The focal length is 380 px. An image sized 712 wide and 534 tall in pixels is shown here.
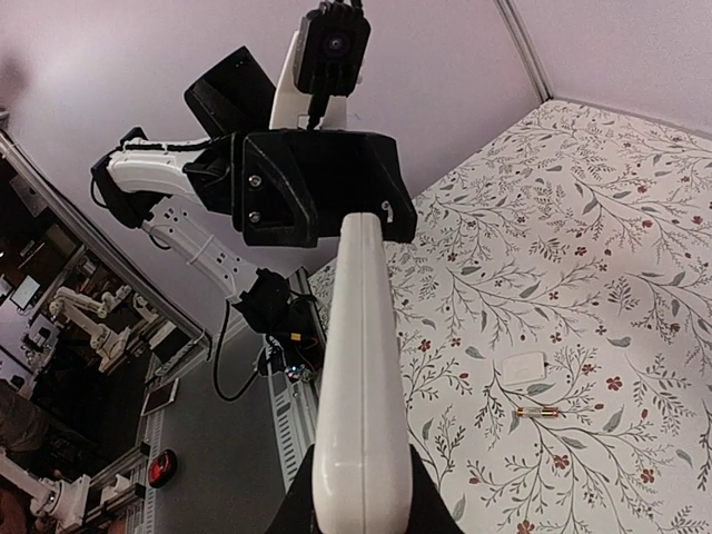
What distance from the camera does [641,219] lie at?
0.414 metres

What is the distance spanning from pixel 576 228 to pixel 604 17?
0.410m

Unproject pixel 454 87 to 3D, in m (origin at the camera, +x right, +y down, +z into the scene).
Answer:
(0.211, -0.390, 0.751)

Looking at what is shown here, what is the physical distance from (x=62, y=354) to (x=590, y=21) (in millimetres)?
4613

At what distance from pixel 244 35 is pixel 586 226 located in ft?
2.190

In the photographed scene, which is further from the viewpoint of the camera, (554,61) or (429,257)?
(554,61)

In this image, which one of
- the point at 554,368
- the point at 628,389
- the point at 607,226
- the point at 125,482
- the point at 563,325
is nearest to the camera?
the point at 628,389

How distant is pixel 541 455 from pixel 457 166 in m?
0.673

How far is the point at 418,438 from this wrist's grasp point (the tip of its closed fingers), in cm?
35.5

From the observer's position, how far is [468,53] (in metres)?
0.723

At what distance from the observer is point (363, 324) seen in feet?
0.283

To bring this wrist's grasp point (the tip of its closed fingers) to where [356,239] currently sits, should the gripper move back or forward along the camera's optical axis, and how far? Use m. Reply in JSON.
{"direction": "forward", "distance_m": 0.037}

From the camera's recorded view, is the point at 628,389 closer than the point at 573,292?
Yes

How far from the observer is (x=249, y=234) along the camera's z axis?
8.34 inches

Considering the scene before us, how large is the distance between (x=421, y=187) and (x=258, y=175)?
26.82 inches

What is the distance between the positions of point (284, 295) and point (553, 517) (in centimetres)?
49.2

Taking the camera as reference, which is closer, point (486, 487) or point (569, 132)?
point (486, 487)

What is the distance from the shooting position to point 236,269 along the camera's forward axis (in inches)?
22.36

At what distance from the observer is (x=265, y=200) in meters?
0.209

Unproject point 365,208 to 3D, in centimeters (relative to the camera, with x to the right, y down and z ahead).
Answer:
(0.5, -3.5, 23.2)

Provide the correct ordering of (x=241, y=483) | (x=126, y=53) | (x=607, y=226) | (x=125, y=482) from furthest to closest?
1. (x=125, y=482)
2. (x=126, y=53)
3. (x=241, y=483)
4. (x=607, y=226)

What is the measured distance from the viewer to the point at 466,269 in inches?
21.98

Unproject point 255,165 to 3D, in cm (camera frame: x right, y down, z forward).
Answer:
(-5.6, -5.4, 19.6)

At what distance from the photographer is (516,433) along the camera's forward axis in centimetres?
34.5

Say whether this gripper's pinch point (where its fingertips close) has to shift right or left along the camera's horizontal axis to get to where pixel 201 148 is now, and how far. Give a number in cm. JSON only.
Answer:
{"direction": "left", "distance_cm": 16.2}

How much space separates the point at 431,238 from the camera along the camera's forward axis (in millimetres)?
660

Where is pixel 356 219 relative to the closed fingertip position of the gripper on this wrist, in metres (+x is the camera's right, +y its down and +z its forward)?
(-0.002, -0.070, 0.053)
